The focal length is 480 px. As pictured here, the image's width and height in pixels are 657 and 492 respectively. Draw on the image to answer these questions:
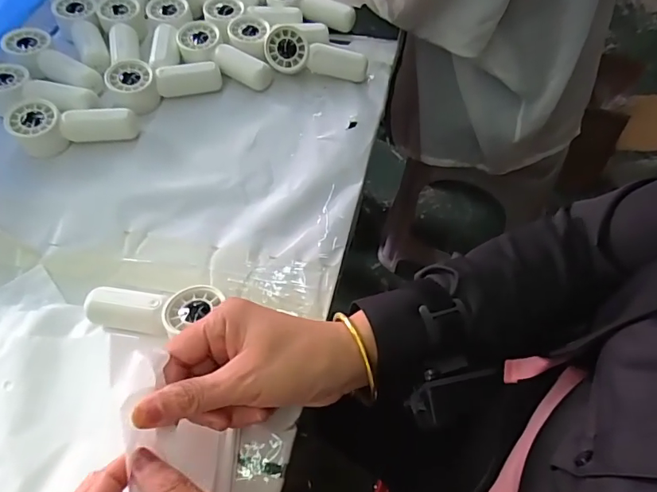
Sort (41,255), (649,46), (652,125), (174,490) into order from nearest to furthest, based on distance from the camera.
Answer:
(174,490), (41,255), (652,125), (649,46)

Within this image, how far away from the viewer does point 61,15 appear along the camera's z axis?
0.557m

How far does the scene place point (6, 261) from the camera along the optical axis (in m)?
0.422

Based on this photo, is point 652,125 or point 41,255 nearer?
point 41,255

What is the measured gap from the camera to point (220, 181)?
0.465 m

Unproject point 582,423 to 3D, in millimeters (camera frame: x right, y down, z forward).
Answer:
(140, 97, 253)

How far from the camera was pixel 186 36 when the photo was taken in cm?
53.4

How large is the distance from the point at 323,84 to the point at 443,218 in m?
0.874

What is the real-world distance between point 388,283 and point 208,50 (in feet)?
2.707

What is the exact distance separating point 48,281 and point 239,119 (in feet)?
0.771

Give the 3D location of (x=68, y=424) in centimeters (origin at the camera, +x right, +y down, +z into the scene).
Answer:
(-17.9, 12.4, 34.5)

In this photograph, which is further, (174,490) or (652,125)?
(652,125)

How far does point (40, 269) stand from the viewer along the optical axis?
0.419 m

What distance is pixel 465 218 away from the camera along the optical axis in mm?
1329

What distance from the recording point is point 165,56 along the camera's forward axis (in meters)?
0.519

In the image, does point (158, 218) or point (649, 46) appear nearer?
point (158, 218)

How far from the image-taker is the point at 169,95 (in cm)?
52.1

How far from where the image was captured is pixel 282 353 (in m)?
0.296

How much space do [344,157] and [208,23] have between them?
22.8 centimetres

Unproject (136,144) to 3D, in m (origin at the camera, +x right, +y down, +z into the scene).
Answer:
(-0.190, -0.102, 0.490)

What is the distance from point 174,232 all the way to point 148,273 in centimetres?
4.3

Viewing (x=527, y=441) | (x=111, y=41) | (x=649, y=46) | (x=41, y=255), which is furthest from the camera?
(x=649, y=46)

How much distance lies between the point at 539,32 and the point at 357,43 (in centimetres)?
23.6
